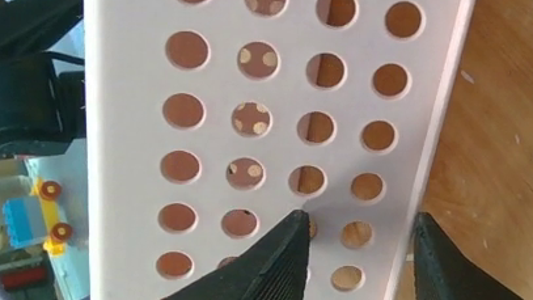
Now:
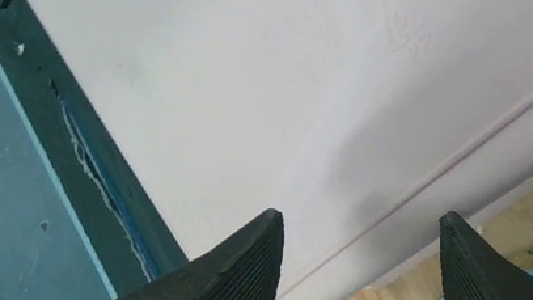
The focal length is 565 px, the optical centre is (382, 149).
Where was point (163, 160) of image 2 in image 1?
out of view
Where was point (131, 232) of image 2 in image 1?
out of view
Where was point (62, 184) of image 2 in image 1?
out of view
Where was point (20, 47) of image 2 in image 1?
hidden
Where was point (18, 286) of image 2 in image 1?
out of view
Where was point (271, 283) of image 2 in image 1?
on the gripper
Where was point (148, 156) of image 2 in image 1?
out of view
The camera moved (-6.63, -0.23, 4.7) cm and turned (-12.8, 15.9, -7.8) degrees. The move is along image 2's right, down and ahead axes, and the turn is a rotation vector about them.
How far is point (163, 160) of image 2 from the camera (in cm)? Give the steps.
Same point in image 1: out of view, so can't triangulate
Estimated depth ~ 19.6 cm
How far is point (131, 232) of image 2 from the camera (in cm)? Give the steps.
Same point in image 1: out of view, so can't triangulate
Estimated depth ~ 37.4 cm
